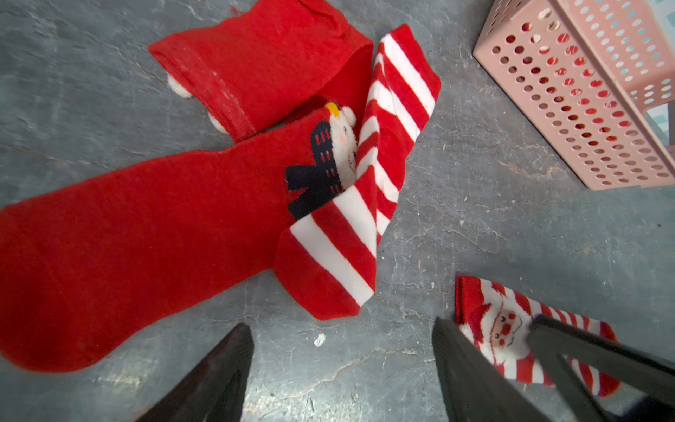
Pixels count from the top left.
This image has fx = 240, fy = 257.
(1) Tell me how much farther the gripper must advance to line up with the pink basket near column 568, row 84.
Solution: ~21.3 cm
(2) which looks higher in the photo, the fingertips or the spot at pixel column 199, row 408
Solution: the fingertips
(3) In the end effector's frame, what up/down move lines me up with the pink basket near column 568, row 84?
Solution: up by 8.2 cm
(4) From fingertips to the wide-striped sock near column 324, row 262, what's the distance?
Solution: ~5.6 cm
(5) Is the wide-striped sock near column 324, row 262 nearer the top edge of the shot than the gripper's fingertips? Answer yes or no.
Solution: yes
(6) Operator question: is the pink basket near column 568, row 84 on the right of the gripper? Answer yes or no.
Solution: yes
